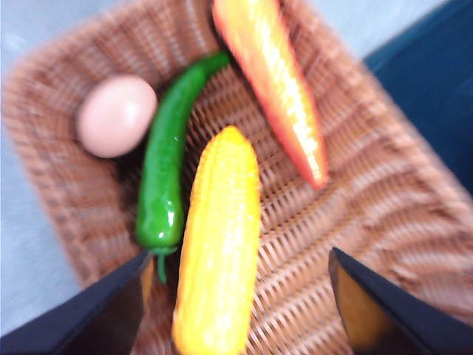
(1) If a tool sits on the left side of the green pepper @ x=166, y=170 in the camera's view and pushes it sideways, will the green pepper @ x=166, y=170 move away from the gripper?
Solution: no
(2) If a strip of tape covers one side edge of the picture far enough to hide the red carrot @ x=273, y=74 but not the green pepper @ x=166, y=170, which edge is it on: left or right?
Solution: right
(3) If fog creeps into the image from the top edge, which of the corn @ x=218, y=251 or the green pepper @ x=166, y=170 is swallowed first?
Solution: the green pepper
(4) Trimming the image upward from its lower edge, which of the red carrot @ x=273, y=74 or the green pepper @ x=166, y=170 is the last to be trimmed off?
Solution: the red carrot
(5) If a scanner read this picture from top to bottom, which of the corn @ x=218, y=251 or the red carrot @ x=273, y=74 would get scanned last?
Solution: the corn
